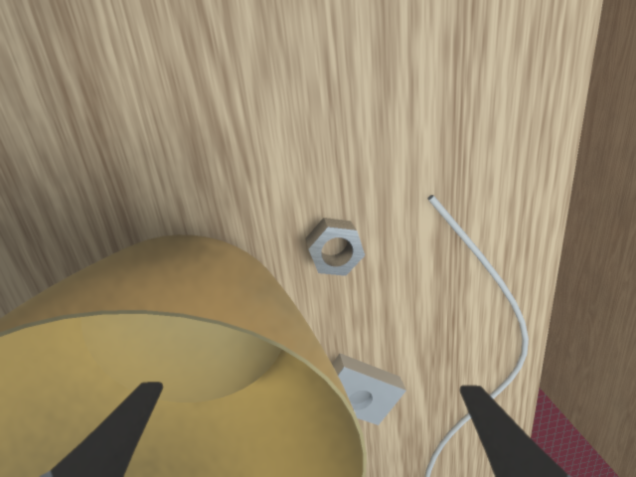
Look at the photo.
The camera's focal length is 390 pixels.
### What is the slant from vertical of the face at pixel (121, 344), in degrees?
90 degrees

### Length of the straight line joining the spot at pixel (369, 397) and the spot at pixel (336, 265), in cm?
15 centimeters

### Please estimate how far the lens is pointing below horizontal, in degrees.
65 degrees

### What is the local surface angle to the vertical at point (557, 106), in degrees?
90 degrees

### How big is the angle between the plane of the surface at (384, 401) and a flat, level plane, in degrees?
0 degrees

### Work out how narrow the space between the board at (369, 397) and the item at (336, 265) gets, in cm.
9 centimeters

